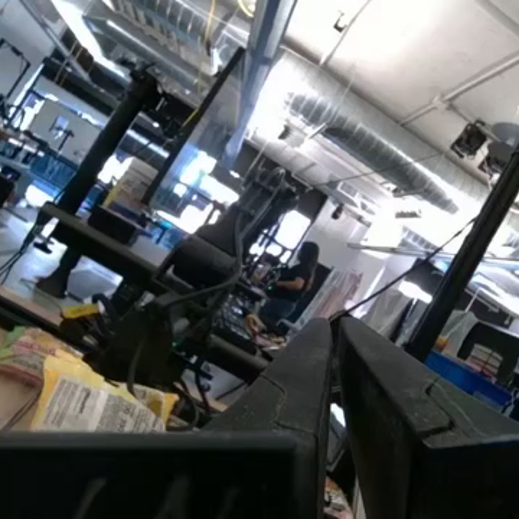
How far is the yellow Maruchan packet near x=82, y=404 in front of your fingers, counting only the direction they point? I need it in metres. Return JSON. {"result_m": 0.211}
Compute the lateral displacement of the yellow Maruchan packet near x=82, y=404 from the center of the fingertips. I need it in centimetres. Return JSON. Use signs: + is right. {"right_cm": -17.8}
